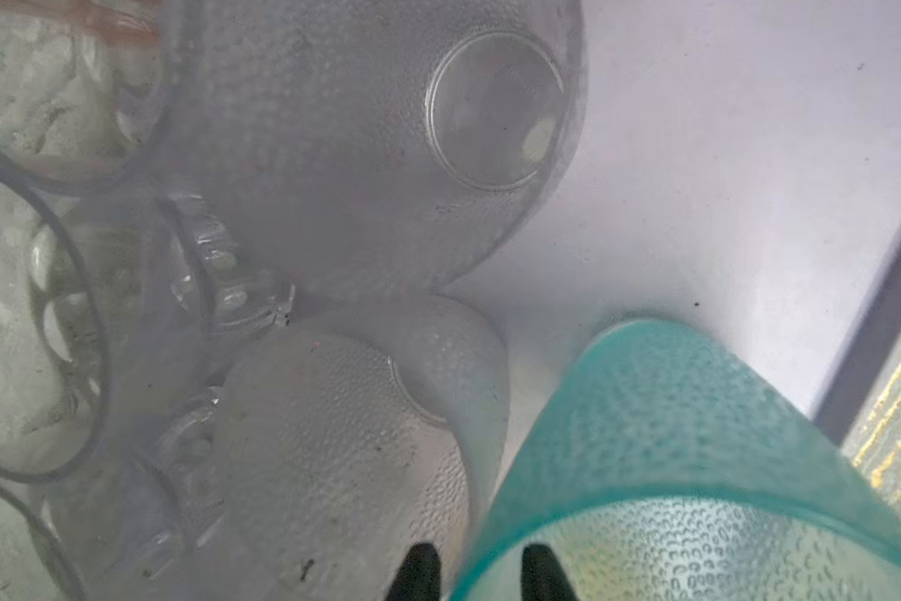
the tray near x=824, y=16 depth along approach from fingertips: 0.09 m
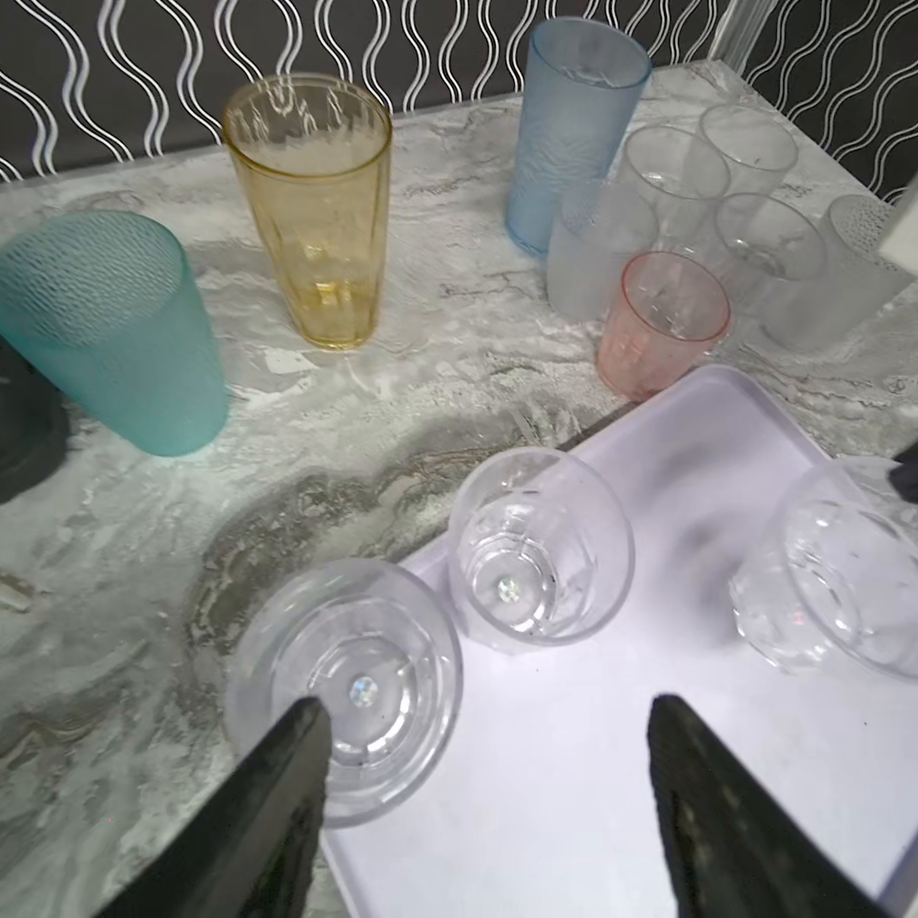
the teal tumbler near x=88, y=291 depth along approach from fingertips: 0.21 m
